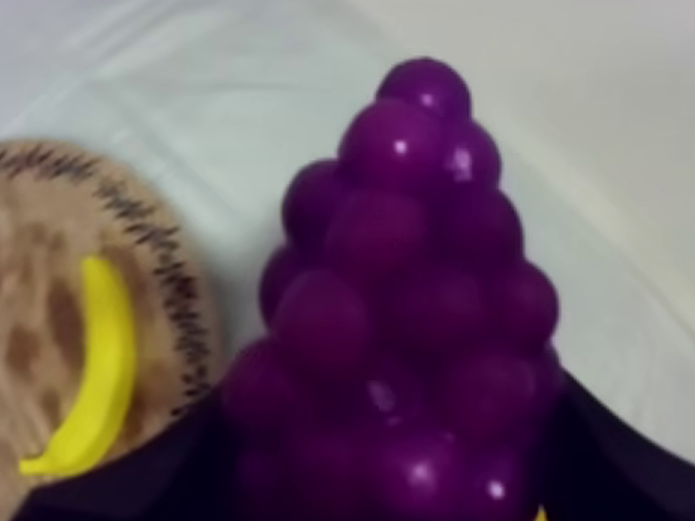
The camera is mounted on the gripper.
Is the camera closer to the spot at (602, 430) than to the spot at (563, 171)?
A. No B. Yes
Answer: B.
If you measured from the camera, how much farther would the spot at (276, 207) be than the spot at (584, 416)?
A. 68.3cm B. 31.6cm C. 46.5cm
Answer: B.
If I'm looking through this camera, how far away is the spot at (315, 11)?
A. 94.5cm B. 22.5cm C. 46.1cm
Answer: C.
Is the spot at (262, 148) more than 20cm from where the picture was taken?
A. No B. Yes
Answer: B.
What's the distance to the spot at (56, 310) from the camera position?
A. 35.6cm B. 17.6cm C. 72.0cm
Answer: A.
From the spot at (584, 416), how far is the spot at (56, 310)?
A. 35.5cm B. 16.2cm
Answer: A.
